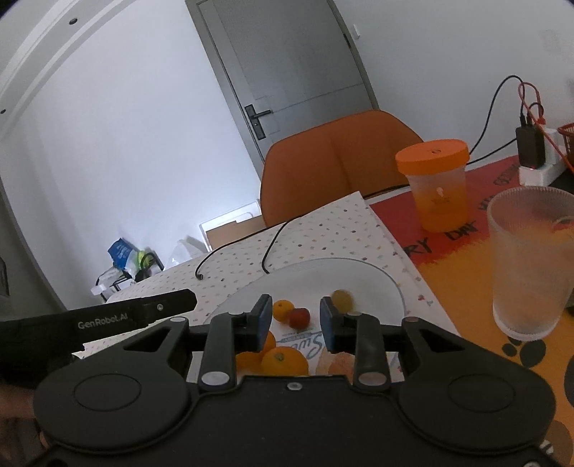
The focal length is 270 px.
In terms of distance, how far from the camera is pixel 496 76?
1.573ft

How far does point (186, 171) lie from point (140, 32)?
115.0cm

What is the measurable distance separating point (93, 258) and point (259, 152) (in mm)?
1748

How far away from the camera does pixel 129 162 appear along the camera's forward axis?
1608 millimetres

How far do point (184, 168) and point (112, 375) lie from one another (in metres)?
1.818

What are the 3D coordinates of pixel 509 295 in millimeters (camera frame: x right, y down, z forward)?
(151, 40, 140)

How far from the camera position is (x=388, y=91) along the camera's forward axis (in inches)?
49.90

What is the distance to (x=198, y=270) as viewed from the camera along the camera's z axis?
513 millimetres

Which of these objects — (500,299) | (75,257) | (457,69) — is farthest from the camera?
(75,257)

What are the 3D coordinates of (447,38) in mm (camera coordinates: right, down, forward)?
(494, -649, 582)

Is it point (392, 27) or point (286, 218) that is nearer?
point (286, 218)

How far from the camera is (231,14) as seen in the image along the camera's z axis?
48.49 inches

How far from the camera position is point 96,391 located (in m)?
0.041

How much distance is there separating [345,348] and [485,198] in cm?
38.9

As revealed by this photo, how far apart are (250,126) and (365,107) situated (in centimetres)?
73.7

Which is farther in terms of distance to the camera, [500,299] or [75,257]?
[75,257]

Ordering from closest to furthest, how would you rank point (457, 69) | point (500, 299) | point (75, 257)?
point (500, 299) → point (457, 69) → point (75, 257)

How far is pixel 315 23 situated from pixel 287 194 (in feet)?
4.527

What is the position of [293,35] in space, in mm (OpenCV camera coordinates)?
(-8, -1257, 1321)

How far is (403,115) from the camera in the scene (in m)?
1.242

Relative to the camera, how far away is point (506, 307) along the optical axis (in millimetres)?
150

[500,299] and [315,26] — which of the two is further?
[315,26]

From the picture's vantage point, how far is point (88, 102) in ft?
4.549
